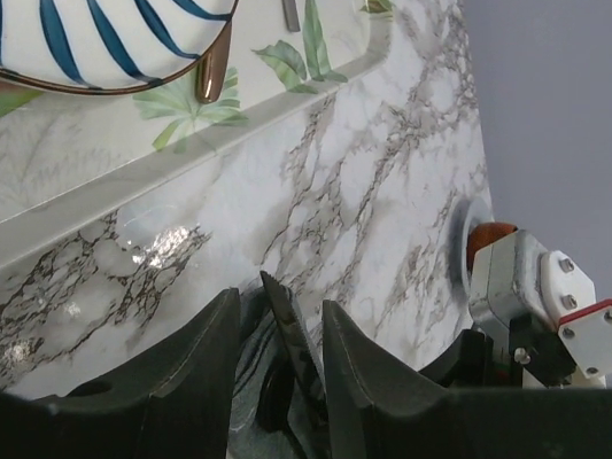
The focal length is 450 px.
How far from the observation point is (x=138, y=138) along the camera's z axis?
205 millimetres

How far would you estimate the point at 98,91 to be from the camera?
6.47 inches

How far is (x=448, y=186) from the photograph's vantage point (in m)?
0.568

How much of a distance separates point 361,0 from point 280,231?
0.217 metres

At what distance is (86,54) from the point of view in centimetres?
17.2

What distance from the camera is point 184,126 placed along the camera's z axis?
22.7 centimetres

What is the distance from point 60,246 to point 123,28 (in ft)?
0.304

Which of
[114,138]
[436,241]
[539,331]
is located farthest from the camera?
[436,241]

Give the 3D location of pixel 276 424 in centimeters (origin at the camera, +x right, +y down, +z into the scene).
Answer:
(-1.8, 11.4, 25.7)

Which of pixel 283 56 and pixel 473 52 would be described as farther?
pixel 473 52

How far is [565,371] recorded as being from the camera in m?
0.155

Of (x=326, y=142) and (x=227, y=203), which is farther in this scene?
(x=326, y=142)

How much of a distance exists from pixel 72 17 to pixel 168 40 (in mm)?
42

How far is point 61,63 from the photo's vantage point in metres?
0.163

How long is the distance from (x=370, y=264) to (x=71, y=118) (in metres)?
0.276

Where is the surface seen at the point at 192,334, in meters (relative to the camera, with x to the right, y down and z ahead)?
(-0.027, 0.025, 0.104)

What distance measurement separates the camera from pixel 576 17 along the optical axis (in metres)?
0.593

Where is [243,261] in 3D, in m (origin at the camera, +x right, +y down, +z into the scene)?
(-0.037, 0.019, 0.269)

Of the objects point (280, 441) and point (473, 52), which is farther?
point (473, 52)

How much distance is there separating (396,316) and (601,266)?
0.481 m

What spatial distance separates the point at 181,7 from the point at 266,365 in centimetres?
18.1

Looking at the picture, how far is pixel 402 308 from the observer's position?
1.500 feet

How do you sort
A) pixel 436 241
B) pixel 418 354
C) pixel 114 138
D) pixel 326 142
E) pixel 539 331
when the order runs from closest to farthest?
pixel 539 331, pixel 114 138, pixel 326 142, pixel 418 354, pixel 436 241
